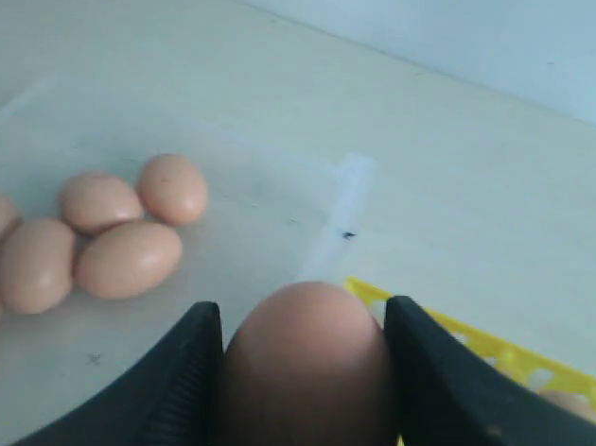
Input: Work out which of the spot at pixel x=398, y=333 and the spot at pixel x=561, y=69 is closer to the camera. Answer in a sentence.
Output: Out of the spot at pixel x=398, y=333 and the spot at pixel x=561, y=69, closest to the camera is the spot at pixel x=398, y=333.
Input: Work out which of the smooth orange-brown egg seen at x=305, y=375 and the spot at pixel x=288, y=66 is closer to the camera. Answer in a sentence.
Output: Out of the smooth orange-brown egg seen at x=305, y=375 and the spot at pixel x=288, y=66, closest to the camera is the smooth orange-brown egg seen at x=305, y=375.
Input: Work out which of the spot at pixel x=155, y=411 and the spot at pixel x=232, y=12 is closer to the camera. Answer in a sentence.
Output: Out of the spot at pixel x=155, y=411 and the spot at pixel x=232, y=12, closest to the camera is the spot at pixel x=155, y=411.
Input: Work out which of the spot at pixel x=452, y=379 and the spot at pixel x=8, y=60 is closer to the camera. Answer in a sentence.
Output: Out of the spot at pixel x=452, y=379 and the spot at pixel x=8, y=60, closest to the camera is the spot at pixel x=452, y=379.
